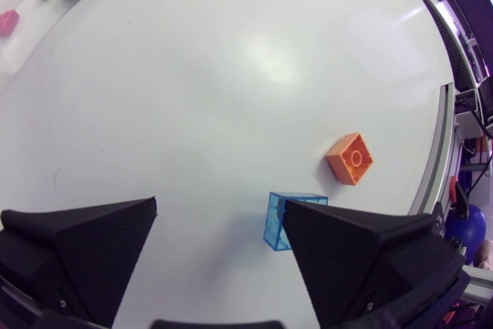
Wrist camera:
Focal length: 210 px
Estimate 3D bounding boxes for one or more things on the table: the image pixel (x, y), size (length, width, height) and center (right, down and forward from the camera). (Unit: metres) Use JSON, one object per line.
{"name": "orange toy block", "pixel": [350, 159], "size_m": [0.039, 0.039, 0.019], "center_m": [0.090, -0.004, 0.168]}

